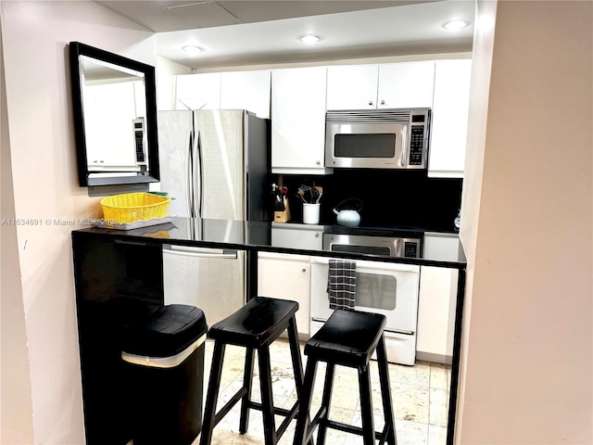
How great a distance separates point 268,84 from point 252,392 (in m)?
2.29

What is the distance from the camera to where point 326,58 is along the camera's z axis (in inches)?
135

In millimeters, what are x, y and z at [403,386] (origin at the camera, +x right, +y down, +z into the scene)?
(695, 1063, 2676)

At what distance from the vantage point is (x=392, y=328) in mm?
2941

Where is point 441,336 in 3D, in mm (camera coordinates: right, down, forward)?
(1014, 794, 2881)

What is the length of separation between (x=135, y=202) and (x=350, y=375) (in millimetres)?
1791

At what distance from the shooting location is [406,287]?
286 cm

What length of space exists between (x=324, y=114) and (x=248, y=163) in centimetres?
71

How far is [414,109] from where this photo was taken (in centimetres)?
296

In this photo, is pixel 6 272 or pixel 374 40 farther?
pixel 374 40

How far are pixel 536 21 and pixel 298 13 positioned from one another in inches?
39.7

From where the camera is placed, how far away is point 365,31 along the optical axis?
9.07 feet

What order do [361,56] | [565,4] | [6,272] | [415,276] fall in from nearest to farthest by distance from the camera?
1. [565,4]
2. [6,272]
3. [415,276]
4. [361,56]

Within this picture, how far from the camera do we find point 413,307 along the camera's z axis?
287 centimetres

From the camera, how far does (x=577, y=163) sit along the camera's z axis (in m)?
0.93

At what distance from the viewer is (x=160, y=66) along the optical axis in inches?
136

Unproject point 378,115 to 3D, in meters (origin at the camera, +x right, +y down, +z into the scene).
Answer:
(0.61, -0.79, 3.04)

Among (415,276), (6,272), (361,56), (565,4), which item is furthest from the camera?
(361,56)

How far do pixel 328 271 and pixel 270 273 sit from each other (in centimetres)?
49

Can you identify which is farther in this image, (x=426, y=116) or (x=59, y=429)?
(x=426, y=116)

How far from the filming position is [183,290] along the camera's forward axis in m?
3.29

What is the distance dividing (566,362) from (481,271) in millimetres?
294
